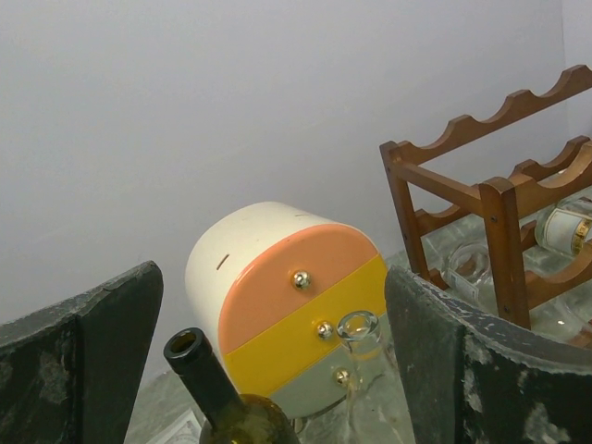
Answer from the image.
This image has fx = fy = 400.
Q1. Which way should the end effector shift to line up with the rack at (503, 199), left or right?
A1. Right

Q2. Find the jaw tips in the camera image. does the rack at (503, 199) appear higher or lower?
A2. Higher

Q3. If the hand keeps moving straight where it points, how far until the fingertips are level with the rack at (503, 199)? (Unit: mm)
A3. About 157 millimetres

